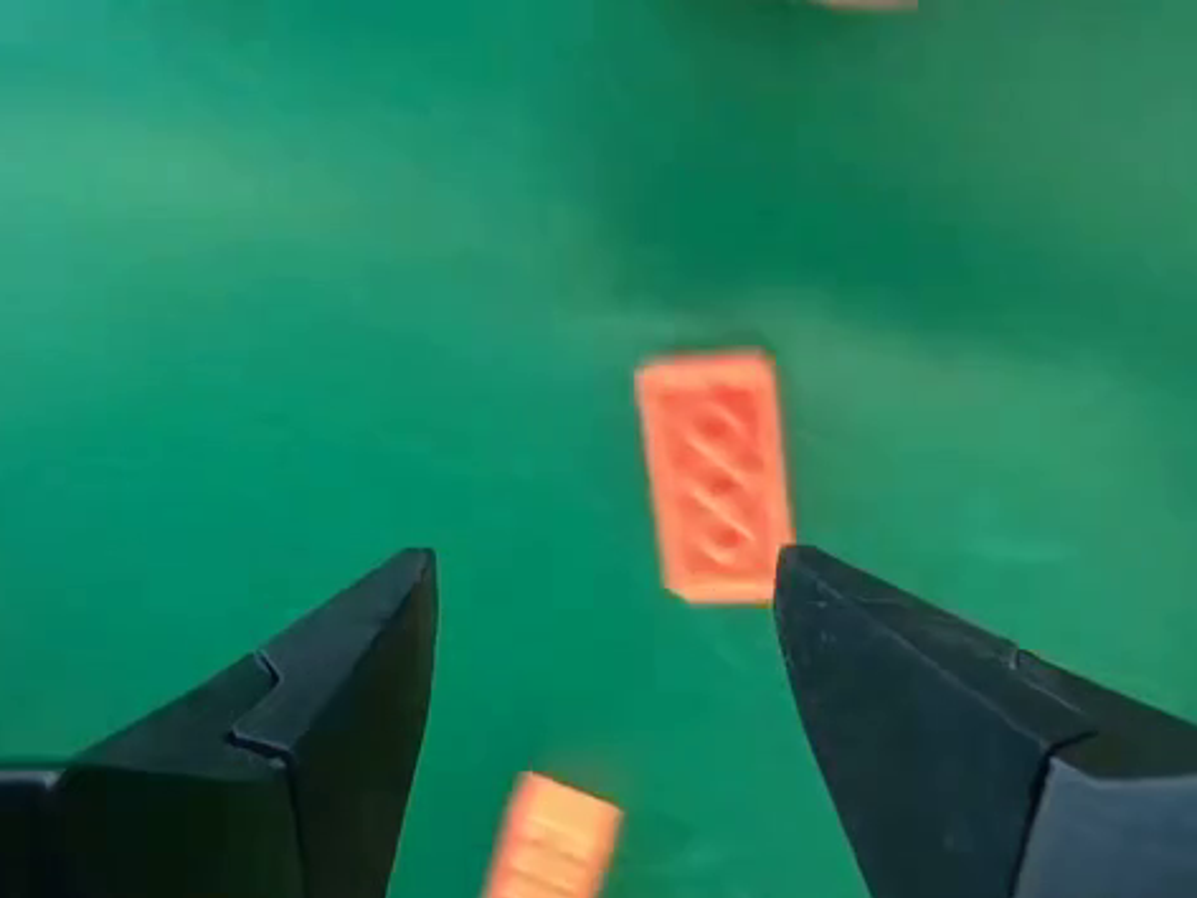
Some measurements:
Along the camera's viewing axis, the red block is 0.236 m out.
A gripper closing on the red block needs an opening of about 0.039 m.
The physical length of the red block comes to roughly 0.074 m.
